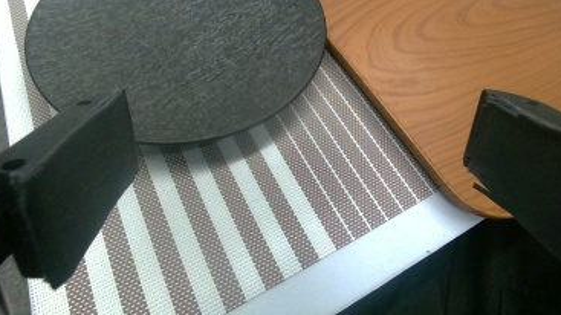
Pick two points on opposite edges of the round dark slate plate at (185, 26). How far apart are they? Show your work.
Actual size ≈ 19.8 cm
Edges: (26, 45), (323, 45)
Size in the image = 323 − 26 = 297 px
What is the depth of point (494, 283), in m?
0.240
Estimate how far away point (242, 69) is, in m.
0.228
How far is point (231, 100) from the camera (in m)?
0.212
